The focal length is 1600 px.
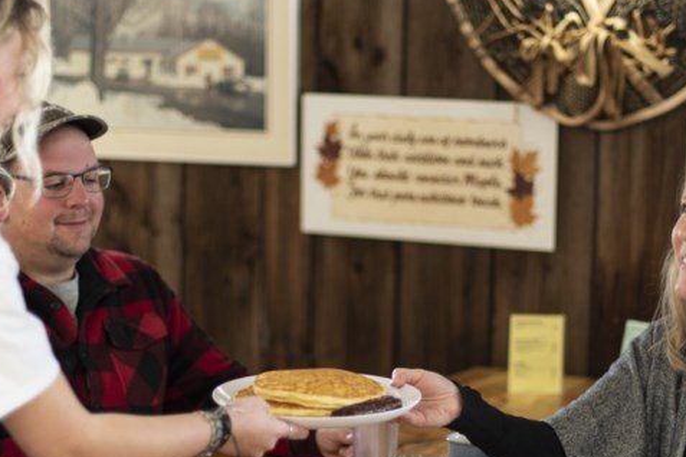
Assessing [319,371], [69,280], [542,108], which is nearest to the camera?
[319,371]

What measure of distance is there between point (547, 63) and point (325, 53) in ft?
1.85

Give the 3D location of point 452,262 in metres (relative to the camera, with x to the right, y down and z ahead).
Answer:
(0.25, 0.08, 3.65)

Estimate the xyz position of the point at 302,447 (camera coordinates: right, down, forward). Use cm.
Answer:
(-7, 37, 269)

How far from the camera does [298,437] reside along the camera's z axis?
8.51 ft

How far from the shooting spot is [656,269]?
3.41 metres

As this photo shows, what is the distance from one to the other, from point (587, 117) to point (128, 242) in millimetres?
1266

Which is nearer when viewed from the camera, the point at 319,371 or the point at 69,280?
the point at 319,371

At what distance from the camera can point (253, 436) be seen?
6.34 ft

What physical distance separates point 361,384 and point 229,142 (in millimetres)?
1686

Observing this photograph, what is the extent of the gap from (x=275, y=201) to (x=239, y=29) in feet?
1.38

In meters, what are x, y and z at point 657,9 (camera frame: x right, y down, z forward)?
(0.66, -0.46, 3.35)

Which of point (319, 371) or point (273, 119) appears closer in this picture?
point (319, 371)

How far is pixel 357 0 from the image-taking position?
3.70 metres

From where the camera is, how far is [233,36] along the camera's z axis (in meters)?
3.85

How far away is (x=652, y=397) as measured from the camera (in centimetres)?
241

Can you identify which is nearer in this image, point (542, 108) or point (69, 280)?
point (69, 280)

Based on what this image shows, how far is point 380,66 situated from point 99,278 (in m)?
1.11

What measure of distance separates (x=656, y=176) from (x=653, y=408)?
109 cm

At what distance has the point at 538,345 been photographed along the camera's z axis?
3363 millimetres

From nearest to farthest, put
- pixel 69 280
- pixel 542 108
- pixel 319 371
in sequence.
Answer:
pixel 319 371 < pixel 69 280 < pixel 542 108

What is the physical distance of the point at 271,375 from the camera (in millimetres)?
2312

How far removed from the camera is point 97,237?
4.08 meters
